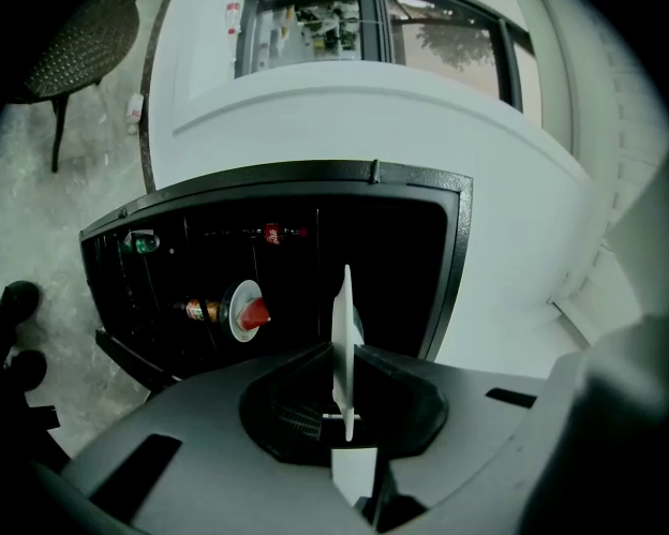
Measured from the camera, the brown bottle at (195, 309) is 0.356 metres away.
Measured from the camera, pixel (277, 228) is 0.326 metres away.
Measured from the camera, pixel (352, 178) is 0.134 metres away.
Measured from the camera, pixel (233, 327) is 0.293 metres away.
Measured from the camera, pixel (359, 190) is 0.137 metres away.
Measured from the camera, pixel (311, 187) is 0.136 metres away.
